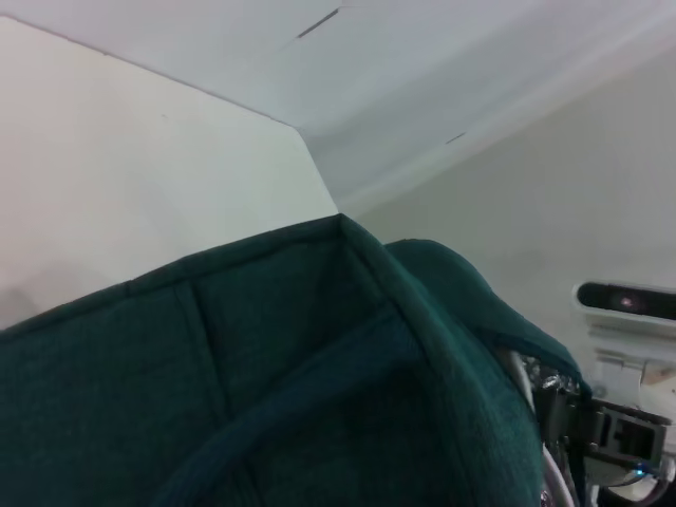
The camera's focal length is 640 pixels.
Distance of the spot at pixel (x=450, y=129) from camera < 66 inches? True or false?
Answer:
true
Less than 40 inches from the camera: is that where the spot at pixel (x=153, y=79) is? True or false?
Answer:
true
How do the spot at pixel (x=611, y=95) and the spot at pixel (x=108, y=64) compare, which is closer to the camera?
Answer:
the spot at pixel (x=108, y=64)
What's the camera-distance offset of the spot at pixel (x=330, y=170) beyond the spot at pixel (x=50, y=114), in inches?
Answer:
about 26.8 inches
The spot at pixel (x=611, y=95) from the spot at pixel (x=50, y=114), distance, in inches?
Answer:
about 50.7 inches
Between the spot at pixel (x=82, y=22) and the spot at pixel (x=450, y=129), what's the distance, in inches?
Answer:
about 32.0 inches
